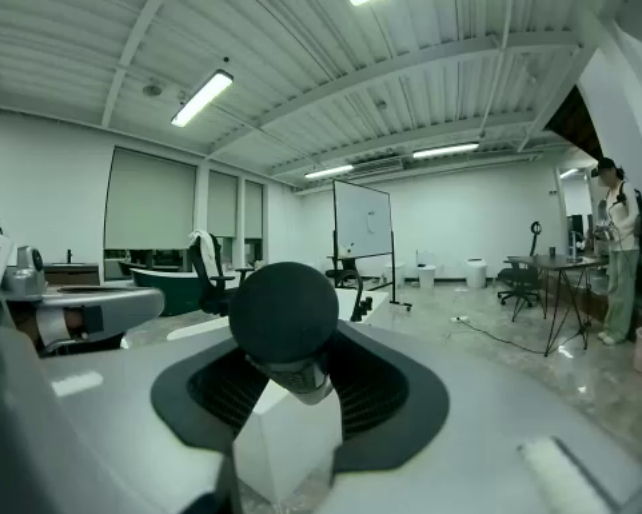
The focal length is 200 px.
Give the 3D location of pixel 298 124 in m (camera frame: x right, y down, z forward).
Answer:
(-0.331, -2.069, 2.755)

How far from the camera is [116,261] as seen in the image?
2.29 m

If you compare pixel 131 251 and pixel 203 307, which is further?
pixel 131 251

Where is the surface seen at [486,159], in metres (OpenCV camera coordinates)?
(3.489, -1.862, 3.298)

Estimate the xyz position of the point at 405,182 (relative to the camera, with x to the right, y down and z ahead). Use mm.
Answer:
(2070, -1755, 4546)

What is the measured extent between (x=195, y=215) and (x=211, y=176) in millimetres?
905

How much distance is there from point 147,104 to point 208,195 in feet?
6.75

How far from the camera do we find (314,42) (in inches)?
49.83

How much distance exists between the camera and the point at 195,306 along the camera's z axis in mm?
2725

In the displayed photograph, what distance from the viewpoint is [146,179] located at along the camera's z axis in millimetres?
2502

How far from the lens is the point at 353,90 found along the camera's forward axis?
179.0 cm

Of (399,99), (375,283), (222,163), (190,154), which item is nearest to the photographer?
(399,99)

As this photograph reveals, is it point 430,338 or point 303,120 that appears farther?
point 303,120

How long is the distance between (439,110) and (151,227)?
16.368ft

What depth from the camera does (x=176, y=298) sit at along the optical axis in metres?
2.48

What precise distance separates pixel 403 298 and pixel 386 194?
1838 mm

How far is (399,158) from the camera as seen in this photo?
387.8 centimetres

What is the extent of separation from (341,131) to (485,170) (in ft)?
11.16

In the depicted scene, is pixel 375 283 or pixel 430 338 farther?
pixel 375 283

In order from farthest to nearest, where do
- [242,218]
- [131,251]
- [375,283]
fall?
[375,283] > [242,218] > [131,251]

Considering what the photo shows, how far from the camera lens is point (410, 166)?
4.34 m

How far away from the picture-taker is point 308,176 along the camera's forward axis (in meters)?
4.35

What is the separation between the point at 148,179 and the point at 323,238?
13.772 ft
